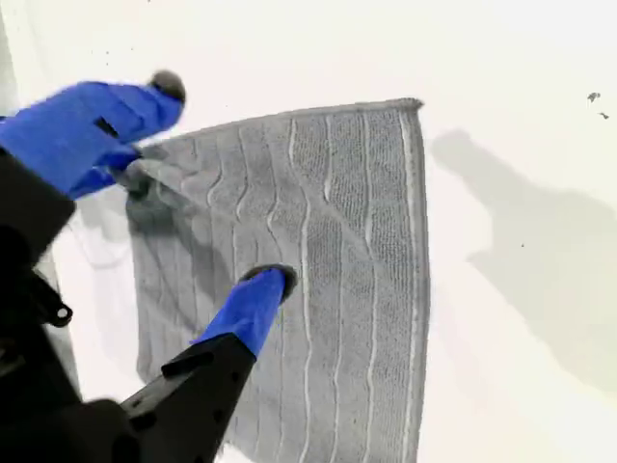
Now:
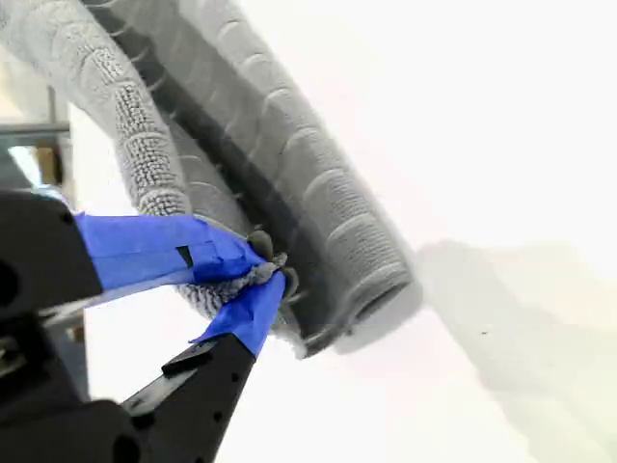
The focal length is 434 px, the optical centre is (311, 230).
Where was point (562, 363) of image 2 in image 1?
out of view
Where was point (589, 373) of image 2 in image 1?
out of view
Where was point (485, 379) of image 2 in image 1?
out of view
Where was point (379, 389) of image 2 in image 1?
out of view
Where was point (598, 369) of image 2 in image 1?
out of view
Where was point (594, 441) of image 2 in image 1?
out of view
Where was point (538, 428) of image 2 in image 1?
out of view
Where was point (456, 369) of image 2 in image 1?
out of view
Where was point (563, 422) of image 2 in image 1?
out of view
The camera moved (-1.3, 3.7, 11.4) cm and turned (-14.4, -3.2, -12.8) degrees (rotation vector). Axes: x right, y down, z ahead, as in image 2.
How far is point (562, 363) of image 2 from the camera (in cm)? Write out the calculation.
Same point in image 1: out of view, so can't triangulate
Depth: about 14.0 cm
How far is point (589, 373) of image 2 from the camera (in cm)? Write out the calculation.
Same point in image 1: out of view, so can't triangulate
Depth: about 13.4 cm
